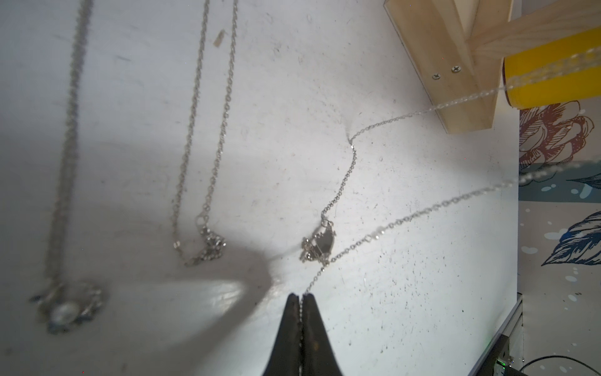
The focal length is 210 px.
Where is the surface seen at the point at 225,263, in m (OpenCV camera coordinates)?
(-0.032, 0.033, 0.092)

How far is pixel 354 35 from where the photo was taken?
0.141m

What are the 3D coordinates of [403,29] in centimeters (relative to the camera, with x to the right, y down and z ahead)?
(8.3, -11.5, 16.8)

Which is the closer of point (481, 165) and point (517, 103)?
point (481, 165)

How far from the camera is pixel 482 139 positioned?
31.5cm

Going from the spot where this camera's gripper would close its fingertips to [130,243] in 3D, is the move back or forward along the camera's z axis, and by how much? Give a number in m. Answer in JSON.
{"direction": "back", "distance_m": 0.023}

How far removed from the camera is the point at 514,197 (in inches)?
18.07

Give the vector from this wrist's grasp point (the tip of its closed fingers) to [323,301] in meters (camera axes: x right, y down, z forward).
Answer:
(0.015, 0.015, 0.031)

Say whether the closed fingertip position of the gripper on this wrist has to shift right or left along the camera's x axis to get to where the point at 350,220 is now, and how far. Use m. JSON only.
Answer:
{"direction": "right", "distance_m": 0.034}

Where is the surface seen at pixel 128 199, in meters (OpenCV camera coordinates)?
(-0.058, 0.005, 0.072)

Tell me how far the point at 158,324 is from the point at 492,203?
0.468 meters

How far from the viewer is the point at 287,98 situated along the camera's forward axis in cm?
10.9

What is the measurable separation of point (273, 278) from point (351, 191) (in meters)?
0.071

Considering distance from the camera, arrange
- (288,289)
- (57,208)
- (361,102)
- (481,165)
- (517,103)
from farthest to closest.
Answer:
1. (517,103)
2. (481,165)
3. (361,102)
4. (288,289)
5. (57,208)

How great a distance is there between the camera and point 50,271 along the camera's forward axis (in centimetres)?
6.2

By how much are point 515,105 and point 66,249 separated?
62.6 cm

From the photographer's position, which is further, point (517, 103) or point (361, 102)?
point (517, 103)

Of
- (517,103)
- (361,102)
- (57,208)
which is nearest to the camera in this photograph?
(57,208)

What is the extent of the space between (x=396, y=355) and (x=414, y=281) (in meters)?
0.058

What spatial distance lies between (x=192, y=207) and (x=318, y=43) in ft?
0.351

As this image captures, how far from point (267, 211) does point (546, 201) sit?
28.18 inches

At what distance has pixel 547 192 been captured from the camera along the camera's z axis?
49.3cm

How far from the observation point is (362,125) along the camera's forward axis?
0.147m

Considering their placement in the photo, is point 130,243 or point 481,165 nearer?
point 130,243

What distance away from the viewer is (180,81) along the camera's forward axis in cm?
8.1

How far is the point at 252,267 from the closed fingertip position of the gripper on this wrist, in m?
0.026

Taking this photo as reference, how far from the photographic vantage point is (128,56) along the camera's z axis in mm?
72
